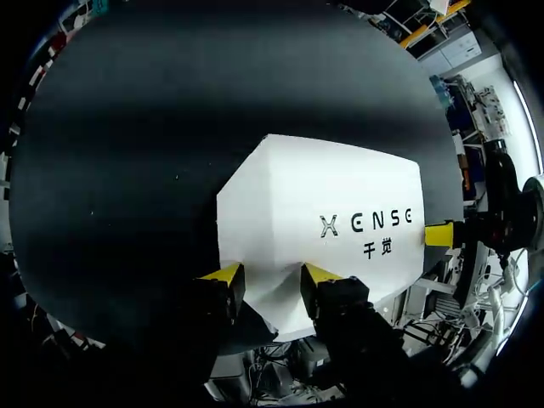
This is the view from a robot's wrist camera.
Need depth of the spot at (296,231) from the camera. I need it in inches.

The camera is 4.2 in from the spot at (296,231).

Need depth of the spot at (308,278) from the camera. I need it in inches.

The camera is 3.7 in from the spot at (308,278).

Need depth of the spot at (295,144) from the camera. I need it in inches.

The camera is 4.5 in from the spot at (295,144).

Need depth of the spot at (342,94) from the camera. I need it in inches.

The camera is 7.5 in from the spot at (342,94).

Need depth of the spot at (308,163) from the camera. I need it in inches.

The camera is 4.5 in from the spot at (308,163).

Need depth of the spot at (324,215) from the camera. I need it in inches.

The camera is 4.5 in from the spot at (324,215).

